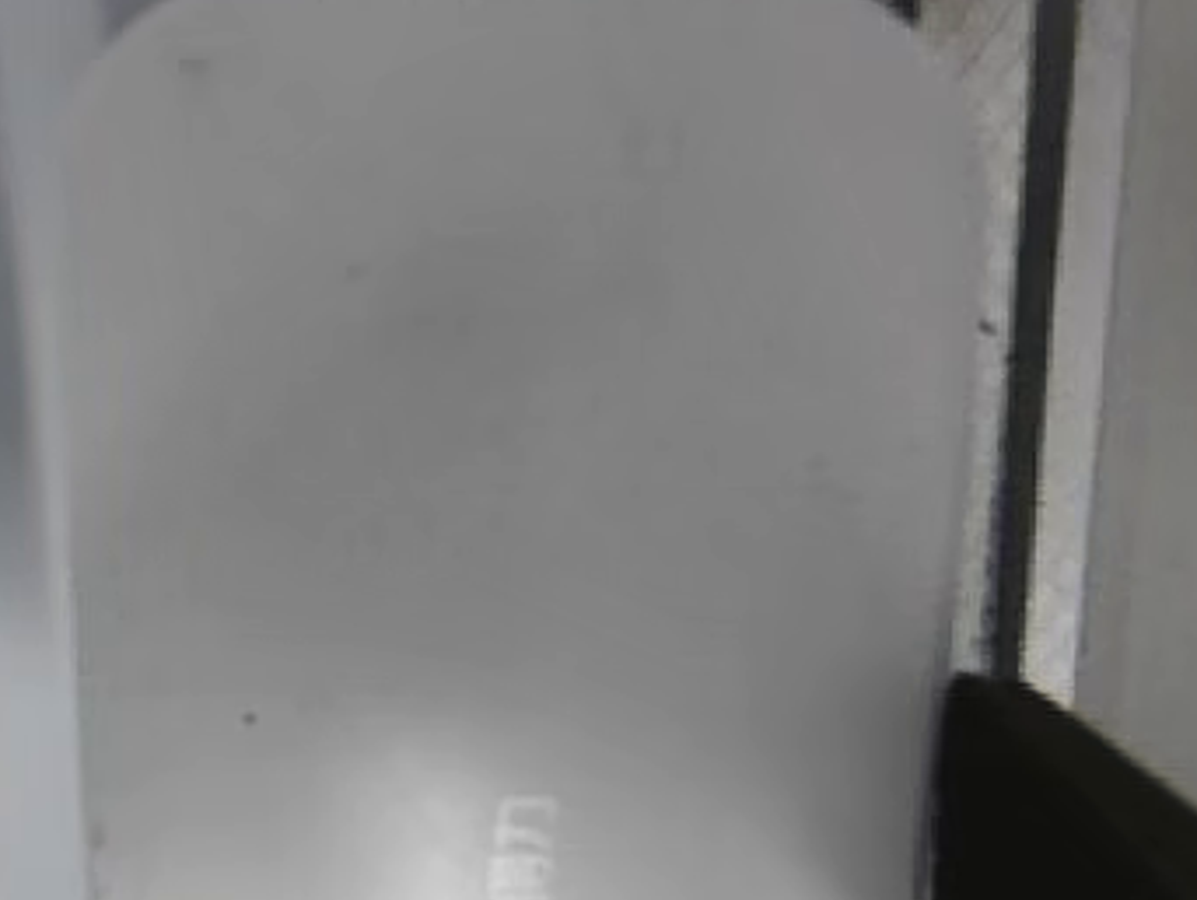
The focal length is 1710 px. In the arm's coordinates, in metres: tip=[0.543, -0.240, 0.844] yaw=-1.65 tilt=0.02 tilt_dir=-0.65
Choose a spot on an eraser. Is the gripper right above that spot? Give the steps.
Eraser: at (498, 435)
Going straight down, the gripper lands at: (447, 756)
Offset right in the image ~ 0.003 m
Offset up in the image ~ 0.023 m
Image right, in the arm's axes = (cos(yaw), sin(yaw)) = (cos(-1.65), sin(-1.65)) = (-0.079, -0.997)
Image up, in the arm's axes = (-sin(yaw), cos(yaw)) = (0.997, -0.079)
Move = offset right * image right + offset up * image up = 0.003 * (-0.079, -0.997) + 0.023 * (0.997, -0.079) = (0.023, -0.005) m
Target = tip + move = (0.543, -0.240) + (0.023, -0.005) = (0.566, -0.245) m
Distance to move = sqrt(0.023**2 + (-0.005)**2) = 0.024 m
Lined up (within 0.02 m)? 0.024 >= 0.02, so no
